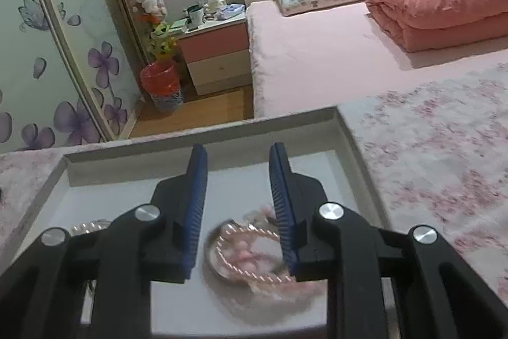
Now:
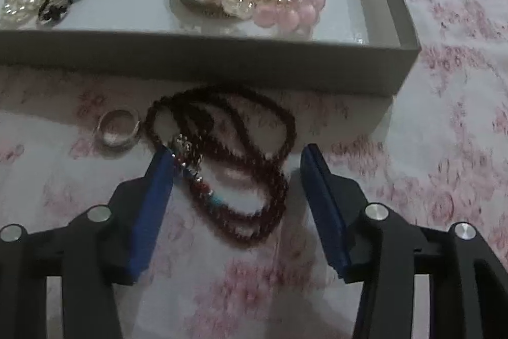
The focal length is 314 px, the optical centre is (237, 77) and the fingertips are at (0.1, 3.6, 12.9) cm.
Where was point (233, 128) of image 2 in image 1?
out of view
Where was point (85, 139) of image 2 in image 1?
out of view
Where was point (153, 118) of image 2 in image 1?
out of view
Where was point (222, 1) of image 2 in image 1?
[250, 284]
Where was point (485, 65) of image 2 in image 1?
[486, 240]
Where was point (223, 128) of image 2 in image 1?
out of view
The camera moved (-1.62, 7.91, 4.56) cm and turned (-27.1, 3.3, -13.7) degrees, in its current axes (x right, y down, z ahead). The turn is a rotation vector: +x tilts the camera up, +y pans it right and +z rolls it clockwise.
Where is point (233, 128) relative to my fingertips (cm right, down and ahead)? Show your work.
Match in image 1: out of view, so can't triangulate
Estimated depth ≈ 13.8 cm
Right of the camera = (x − centre x) × depth / focal length = (233 − 237) × 13.8 / 314 = -0.2 cm
Down from the camera = (y − centre y) × depth / focal length = (128 − 77) × 13.8 / 314 = 2.2 cm
From the fingertips = (right, down, depth) − fingertips = (-0.2, 2.2, 13.8) − (0.1, 3.6, 12.9) = (-0.3, -1.4, 0.9) cm
Would closing now pinch that exact spot? maybe
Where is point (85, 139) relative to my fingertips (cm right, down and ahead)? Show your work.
Match in image 1: out of view, so can't triangulate
Estimated depth ≈ 13.6 cm
Right of the camera ≈ -7.3 cm
Down from the camera ≈ 3.0 cm
From the fingertips = (right, down, depth) − fingertips = (-7.3, 3.0, 13.6) − (0.1, 3.6, 12.9) = (-7.4, -0.6, 0.7) cm
Would closing now pinch that exact spot? no
